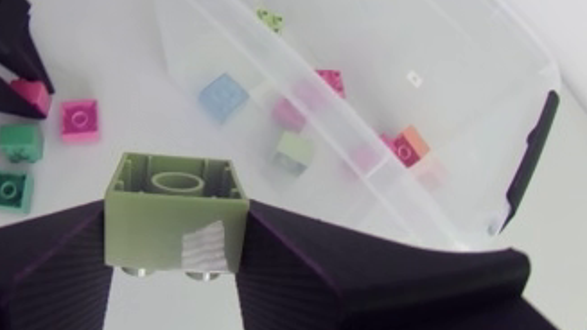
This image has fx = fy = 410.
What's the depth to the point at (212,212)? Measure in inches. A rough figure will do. ~4 inches.
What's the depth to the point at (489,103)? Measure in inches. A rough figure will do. ~12 inches.
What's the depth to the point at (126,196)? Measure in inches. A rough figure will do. ~3 inches.
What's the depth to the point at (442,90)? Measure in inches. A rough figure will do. ~13 inches.
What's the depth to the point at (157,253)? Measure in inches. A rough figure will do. ~3 inches.
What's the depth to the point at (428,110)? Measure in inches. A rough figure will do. ~14 inches.
